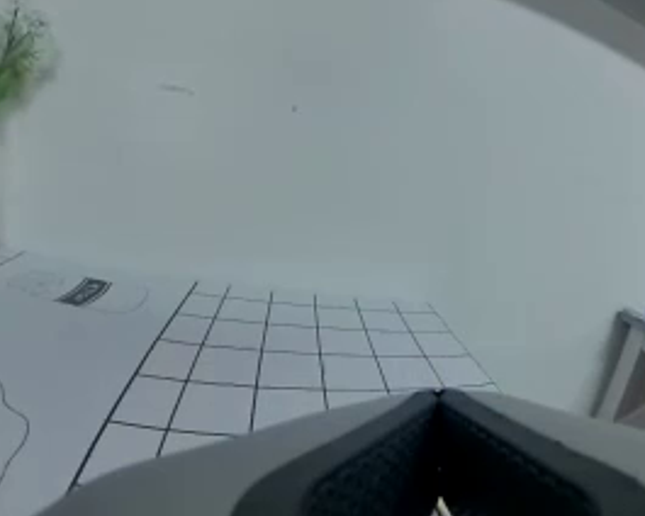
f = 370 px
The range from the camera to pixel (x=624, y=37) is 19 in.
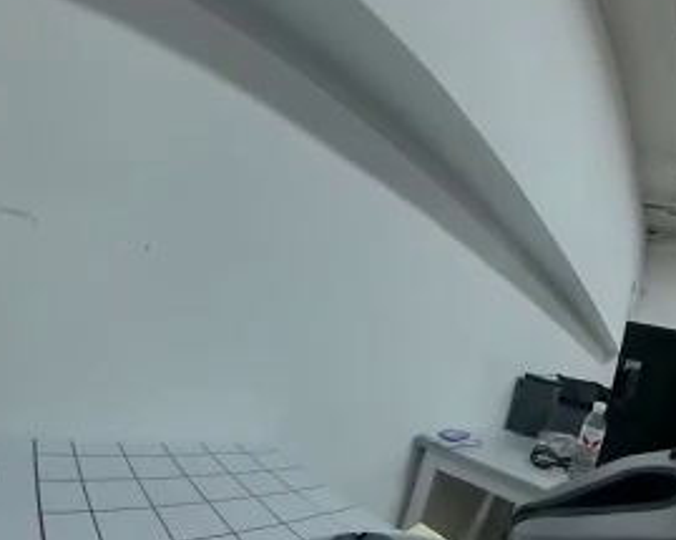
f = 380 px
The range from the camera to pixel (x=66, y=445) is 16 in.
